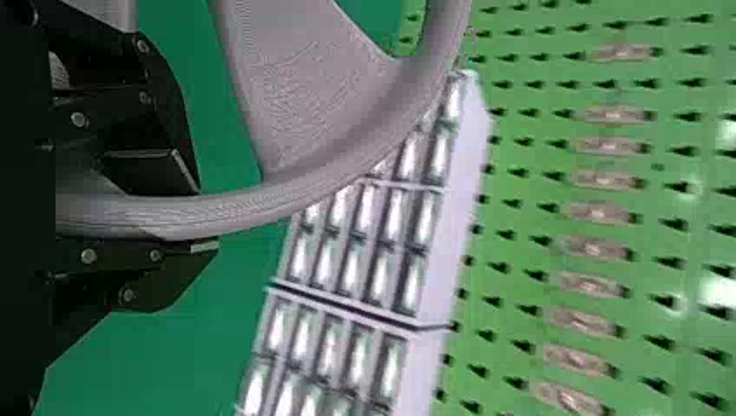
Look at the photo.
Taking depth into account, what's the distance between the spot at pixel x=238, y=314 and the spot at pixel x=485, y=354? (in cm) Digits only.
34.3
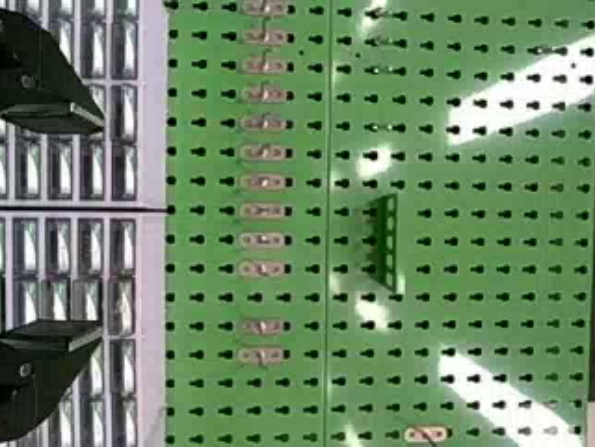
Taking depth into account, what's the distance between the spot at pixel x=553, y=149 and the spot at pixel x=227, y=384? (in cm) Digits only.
72.1
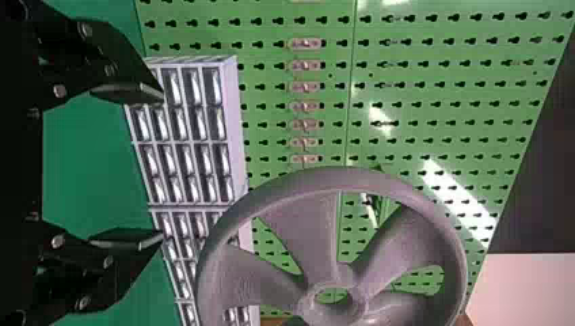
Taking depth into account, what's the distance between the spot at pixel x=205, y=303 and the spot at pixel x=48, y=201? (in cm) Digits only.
31.0
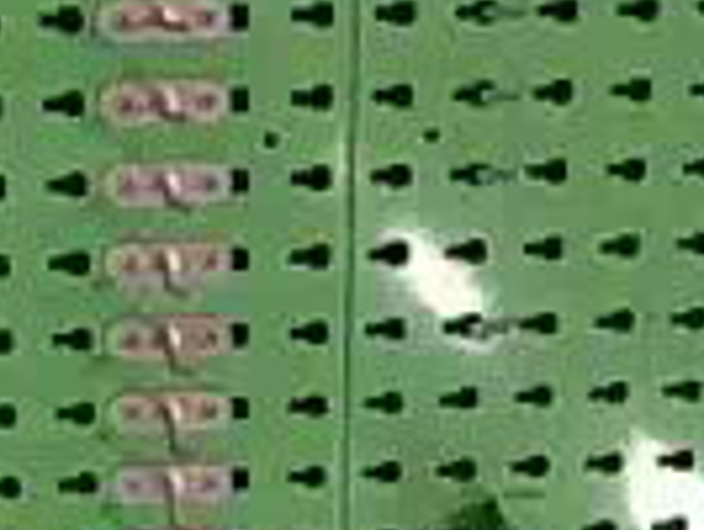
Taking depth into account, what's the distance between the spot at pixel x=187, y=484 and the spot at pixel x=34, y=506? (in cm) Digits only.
10.1
